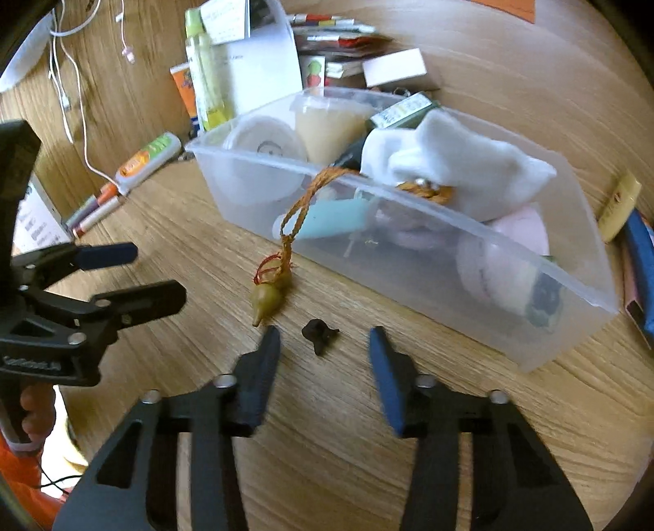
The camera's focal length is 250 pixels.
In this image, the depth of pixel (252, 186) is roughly 5.4in.
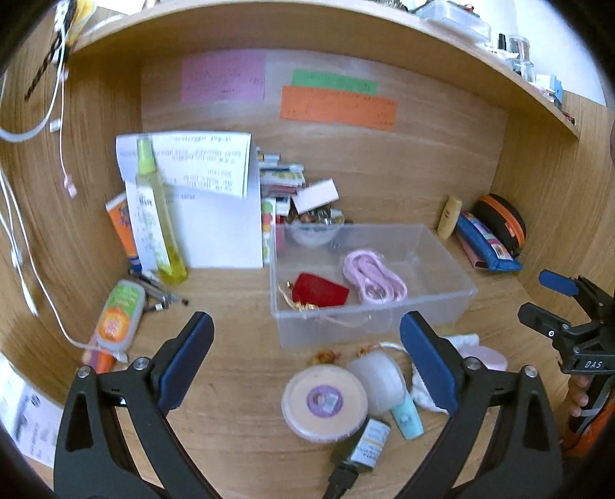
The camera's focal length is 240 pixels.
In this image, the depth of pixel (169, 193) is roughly 11.3in.
